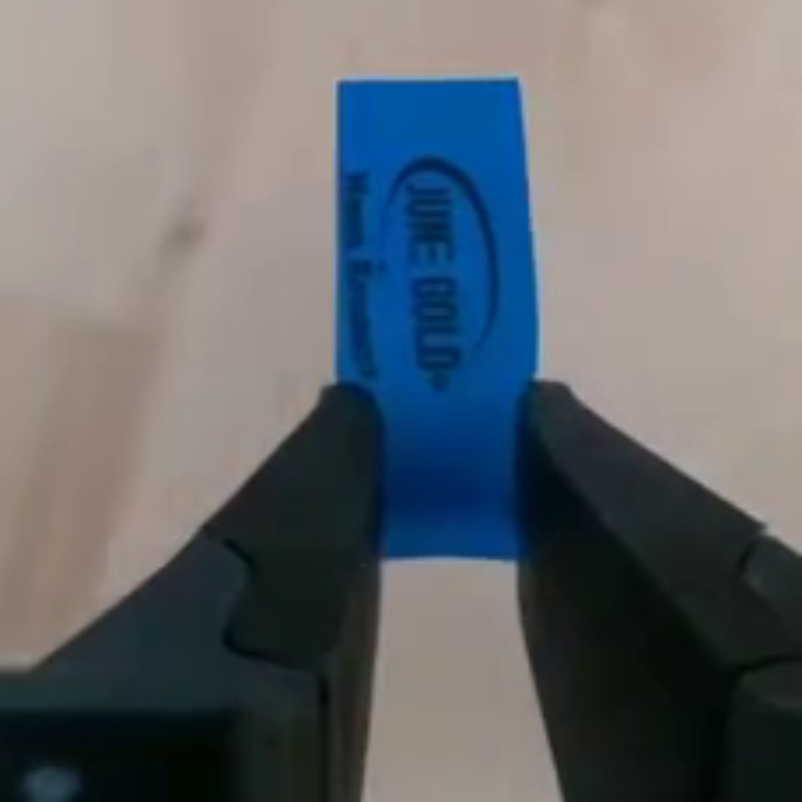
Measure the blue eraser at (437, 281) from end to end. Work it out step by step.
Actual span ≈ 4.8 cm
Opposite edges: (437, 78), (437, 558)
Span in pixels = 558 - 78 = 480 px
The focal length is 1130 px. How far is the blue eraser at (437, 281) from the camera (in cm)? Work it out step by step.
Distance = focal length · actual span / span in pixels = 1130 · 4.8 / 480 = 11.3 cm
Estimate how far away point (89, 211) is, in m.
0.166
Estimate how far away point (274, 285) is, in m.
0.165
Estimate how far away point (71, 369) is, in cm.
16.0
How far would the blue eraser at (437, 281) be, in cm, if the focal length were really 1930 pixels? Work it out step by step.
Distance = focal length · actual span / span in pixels = 1930 · 4.8 / 480 = 19.3 cm
